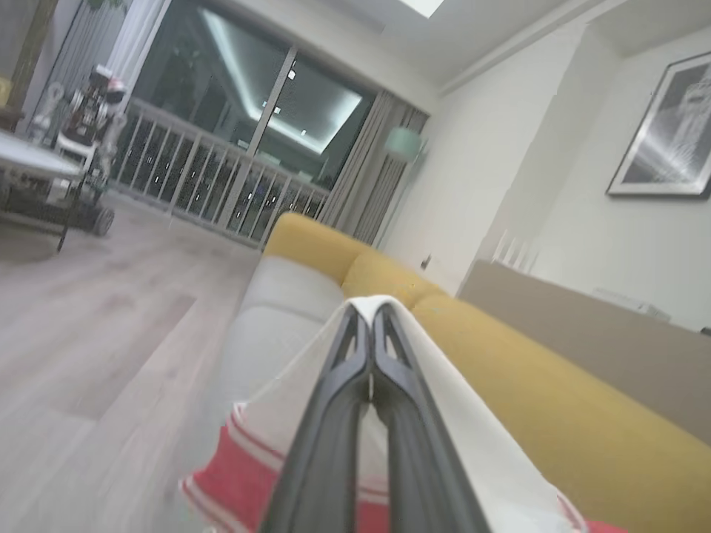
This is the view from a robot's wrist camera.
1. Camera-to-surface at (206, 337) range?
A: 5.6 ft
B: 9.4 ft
A
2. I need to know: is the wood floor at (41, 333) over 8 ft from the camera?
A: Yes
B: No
B
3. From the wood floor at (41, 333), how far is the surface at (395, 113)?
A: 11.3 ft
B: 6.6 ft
A
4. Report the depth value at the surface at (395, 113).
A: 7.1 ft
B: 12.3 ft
B
